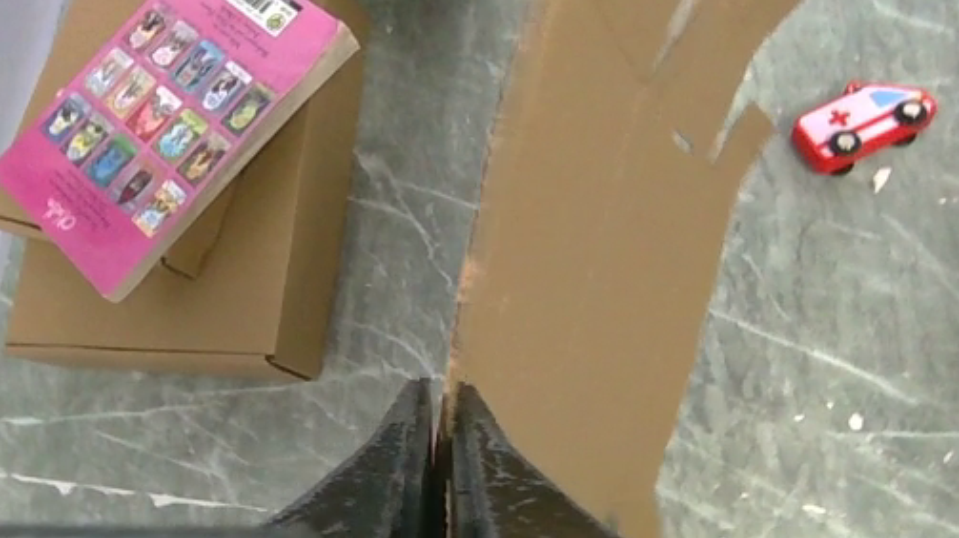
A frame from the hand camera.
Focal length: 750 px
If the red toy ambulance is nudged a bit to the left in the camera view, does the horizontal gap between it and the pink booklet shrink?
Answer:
Yes.
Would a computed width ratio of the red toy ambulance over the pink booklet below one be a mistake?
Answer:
No.
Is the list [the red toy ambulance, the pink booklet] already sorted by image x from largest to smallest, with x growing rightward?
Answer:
Yes.
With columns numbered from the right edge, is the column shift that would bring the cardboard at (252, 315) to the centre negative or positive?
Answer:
Negative.
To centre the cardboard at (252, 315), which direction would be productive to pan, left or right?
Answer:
Left.
